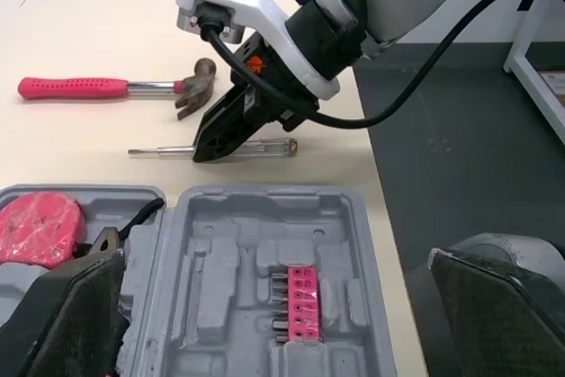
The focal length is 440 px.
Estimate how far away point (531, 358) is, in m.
0.068
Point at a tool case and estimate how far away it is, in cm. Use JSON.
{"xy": [206, 368], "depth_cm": 22.3}
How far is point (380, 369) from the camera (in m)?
0.215
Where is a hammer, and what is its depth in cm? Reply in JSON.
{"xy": [193, 90], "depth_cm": 38.1}
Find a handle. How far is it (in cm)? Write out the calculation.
Location: (86, 87)
Edge pixels: (18, 88), (127, 88)
Span in pixels = 127 - 18 = 109 px
Real span ≈ 10.1 cm
Distance from the camera = focal length × real span / span in pixels = 440 × 10.1 / 109 = 40.8 cm
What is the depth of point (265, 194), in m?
0.287
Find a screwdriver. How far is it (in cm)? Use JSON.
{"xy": [263, 146], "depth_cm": 34.3}
